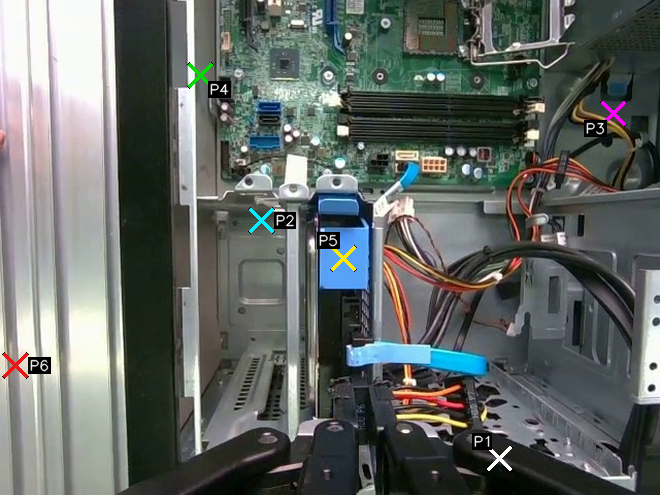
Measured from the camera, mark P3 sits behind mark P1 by 22.9 cm.
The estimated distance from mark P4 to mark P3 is 32.3 cm.
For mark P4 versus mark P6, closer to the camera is mark P4.
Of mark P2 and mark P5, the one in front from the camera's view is mark P5.
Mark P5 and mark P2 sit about 16.3 cm from each other.
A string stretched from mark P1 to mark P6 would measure 36.8 cm.
